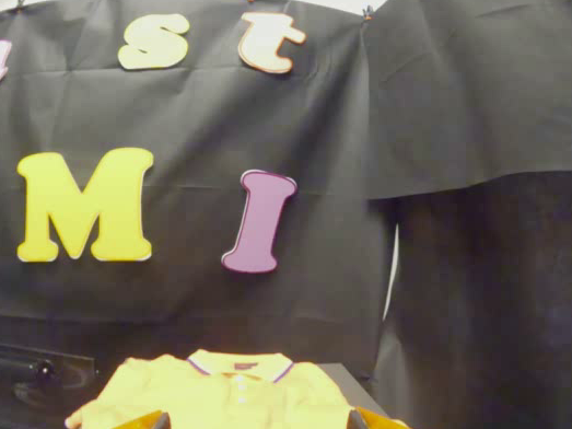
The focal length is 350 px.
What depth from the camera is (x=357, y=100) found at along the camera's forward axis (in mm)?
935

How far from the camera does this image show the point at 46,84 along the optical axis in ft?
2.342

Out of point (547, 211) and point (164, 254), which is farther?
point (164, 254)

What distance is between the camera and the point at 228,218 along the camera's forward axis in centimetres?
85.2

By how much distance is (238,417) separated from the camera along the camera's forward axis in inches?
12.54

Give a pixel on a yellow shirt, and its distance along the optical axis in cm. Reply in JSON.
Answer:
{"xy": [236, 421], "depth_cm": 30.8}

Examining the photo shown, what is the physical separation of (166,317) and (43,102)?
0.741 metres

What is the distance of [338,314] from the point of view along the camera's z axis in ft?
2.833

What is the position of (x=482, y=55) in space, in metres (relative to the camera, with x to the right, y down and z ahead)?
(0.367, -0.367, 0.518)

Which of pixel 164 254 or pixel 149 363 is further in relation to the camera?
pixel 164 254

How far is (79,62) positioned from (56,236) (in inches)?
21.27

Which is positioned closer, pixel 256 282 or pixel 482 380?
pixel 482 380

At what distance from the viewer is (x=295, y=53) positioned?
0.896m

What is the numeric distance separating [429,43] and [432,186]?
15.56 inches

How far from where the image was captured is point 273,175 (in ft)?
2.897

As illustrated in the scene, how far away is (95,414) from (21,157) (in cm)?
75.5

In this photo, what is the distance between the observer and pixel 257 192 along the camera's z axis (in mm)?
873

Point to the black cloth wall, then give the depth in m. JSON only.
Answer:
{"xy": [170, 308], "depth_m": 0.808}

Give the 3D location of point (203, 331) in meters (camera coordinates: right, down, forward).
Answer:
(-0.208, 0.334, 0.829)
